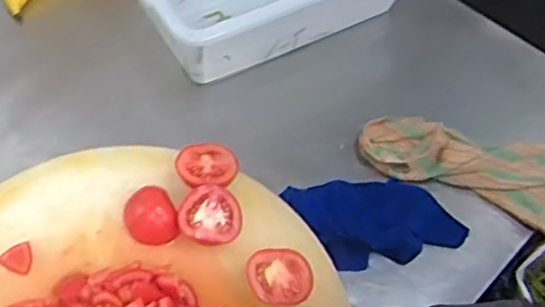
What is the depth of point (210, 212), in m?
0.66
